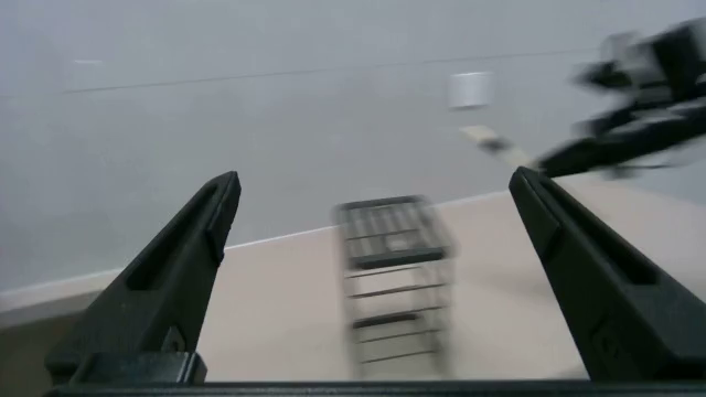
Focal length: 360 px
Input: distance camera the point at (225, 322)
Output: approx. 22.8 inches
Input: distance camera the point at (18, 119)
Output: approx. 25.2 inches
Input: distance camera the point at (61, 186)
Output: approx. 27.1 inches
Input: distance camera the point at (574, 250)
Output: approx. 3.7 inches
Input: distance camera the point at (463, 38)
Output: approx. 33.1 inches
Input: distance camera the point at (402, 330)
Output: approx. 21.1 inches
